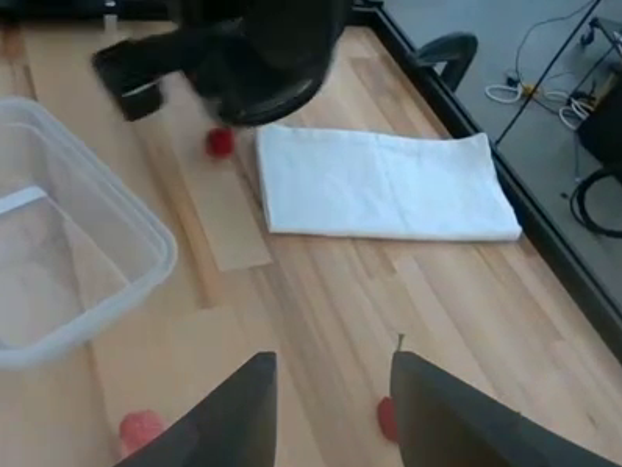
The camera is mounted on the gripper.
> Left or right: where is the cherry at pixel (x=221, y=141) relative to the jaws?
It's left for the cherry at pixel (x=221, y=141).
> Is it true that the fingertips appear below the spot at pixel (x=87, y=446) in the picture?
No.
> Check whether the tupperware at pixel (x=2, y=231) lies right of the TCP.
no
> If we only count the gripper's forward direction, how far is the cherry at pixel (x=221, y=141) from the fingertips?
That'd be 13.5 inches.
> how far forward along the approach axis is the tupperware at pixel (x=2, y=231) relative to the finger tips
Around 8.8 inches to go.
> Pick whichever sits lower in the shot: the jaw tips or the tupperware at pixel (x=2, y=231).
In the shot, the jaw tips appear lower than the tupperware at pixel (x=2, y=231).
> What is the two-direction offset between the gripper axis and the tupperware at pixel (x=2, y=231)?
It's 7.9 inches to the left and 1.2 inches down in the gripper's frame.
